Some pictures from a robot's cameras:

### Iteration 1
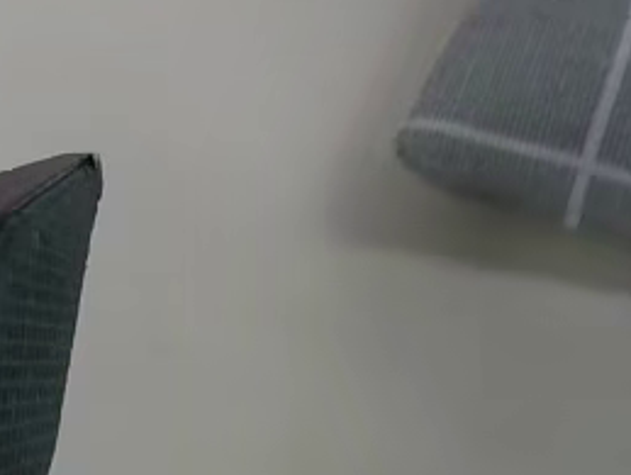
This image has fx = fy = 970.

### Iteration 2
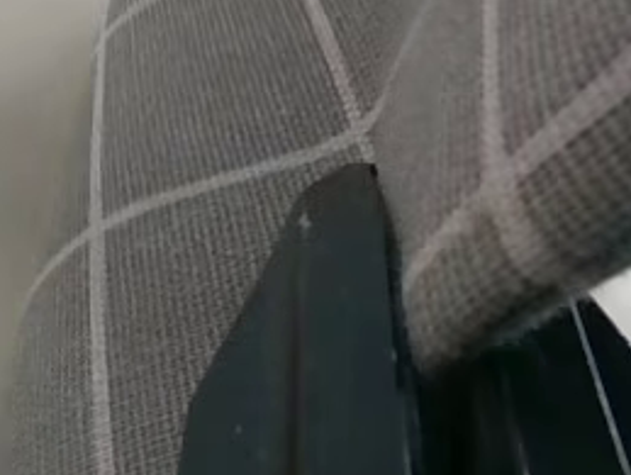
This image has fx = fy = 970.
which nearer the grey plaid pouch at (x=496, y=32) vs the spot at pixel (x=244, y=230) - the grey plaid pouch at (x=496, y=32)
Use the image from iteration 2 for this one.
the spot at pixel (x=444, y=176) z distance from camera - 2.7 in
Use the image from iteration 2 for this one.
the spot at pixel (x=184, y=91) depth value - 5.1 in
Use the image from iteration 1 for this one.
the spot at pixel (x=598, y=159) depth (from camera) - 5.4 in
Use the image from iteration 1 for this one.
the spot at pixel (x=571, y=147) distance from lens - 5.5 in
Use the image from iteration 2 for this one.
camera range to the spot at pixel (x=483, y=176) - 2.6 in
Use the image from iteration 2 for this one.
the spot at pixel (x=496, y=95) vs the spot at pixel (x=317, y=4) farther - the spot at pixel (x=317, y=4)
